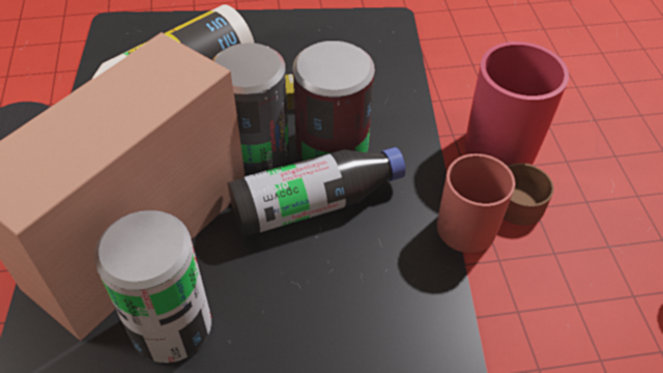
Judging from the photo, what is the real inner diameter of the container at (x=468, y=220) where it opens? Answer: 5.4 cm
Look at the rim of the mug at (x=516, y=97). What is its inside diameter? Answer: 7.2 cm
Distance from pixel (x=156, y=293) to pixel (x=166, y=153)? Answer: 11.8 cm
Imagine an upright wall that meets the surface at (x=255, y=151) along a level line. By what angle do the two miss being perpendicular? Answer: 90 degrees
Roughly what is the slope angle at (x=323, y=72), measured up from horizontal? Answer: 0 degrees
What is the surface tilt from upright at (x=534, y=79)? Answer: 1 degree
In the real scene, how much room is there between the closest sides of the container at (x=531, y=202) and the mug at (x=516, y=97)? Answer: 0.9 cm
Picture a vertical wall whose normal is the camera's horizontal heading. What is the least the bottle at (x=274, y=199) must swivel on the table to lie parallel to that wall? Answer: 21 degrees
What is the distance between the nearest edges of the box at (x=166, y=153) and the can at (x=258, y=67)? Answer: 0.5 cm
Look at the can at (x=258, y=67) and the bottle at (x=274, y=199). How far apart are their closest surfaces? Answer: 1.7 cm
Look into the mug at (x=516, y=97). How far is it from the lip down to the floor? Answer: 10.2 cm
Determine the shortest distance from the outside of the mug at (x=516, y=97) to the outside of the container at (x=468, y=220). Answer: 4.6 cm
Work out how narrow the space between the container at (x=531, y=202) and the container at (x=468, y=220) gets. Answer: 0.9 cm
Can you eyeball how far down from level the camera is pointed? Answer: 51 degrees
